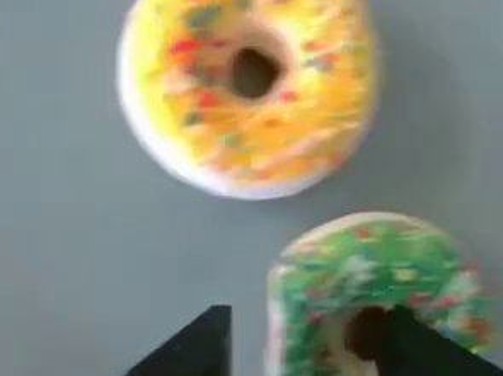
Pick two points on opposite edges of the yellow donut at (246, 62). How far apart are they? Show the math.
True size ≈ 5.0 cm
Opposite edges: (118, 68), (374, 68)
Size in the image = 374 − 118 = 256 px
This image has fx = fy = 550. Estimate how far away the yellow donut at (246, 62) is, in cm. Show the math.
Distance = focal length × true size / size in the image = 550 × 5.0 / 256 = 10.7 cm
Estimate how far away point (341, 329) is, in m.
0.11
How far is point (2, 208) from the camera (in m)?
0.13
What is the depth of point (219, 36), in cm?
10.7
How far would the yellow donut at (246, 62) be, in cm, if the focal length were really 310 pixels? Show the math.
Distance = focal length × true size / size in the image = 310 × 5.0 / 256 = 6.1 cm
